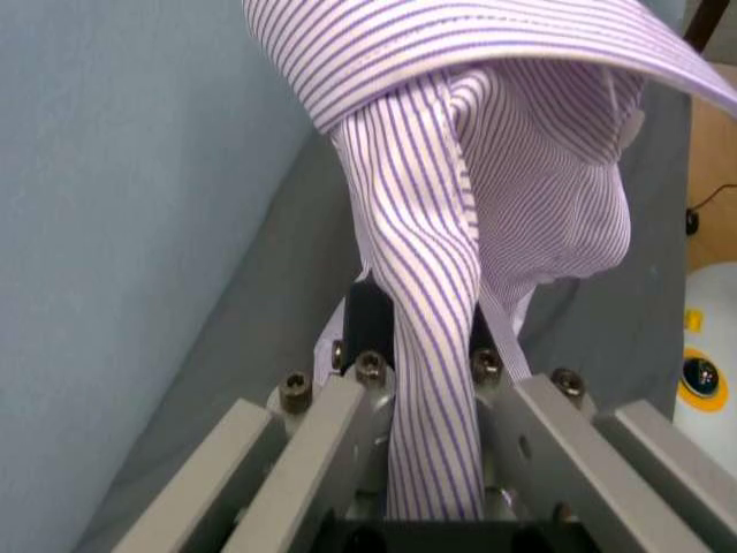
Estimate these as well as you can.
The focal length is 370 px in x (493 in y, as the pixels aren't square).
**Question:** Judging from the image, how far is the spot at pixel x=310, y=300 from the spot at pixel x=331, y=176 in inches? Format: JSON
**Answer:** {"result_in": 7.4}

**Question:** What's the camera depth reading for the spot at pixel x=120, y=517 in inches? Format: JSON
**Answer:** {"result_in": 16.6}

**Question:** Of the spot at pixel x=660, y=298 and the spot at pixel x=31, y=166, is the latter farther from the camera? Format: JSON
**Answer:** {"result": false}

**Question:** how far away is the spot at pixel x=331, y=176 from the camera in this shot
Use inches. Format: JSON
**Answer:** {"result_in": 24.9}

**Question:** If I'm looking through this camera, how far away is the spot at pixel x=310, y=300 in inches? Format: JSON
**Answer:** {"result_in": 20.6}

**Question:** Give me the range from the camera to the spot at pixel x=62, y=149. Use inches. Format: JSON
**Answer:** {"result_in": 13.3}

